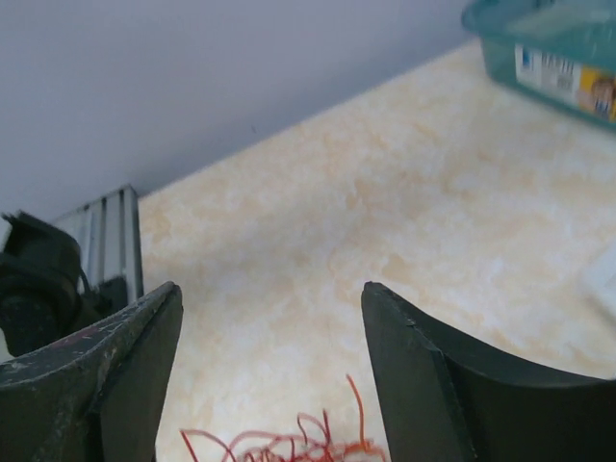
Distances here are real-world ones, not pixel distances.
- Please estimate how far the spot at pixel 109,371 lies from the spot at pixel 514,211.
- 0.380 m or so.
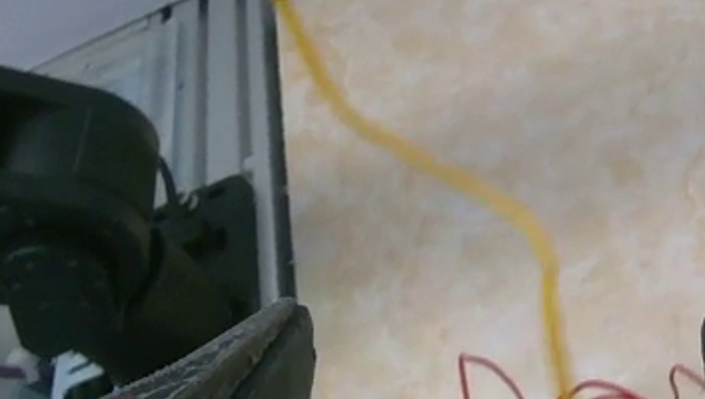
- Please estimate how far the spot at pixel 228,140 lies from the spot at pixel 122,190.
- 0.191 m or so.
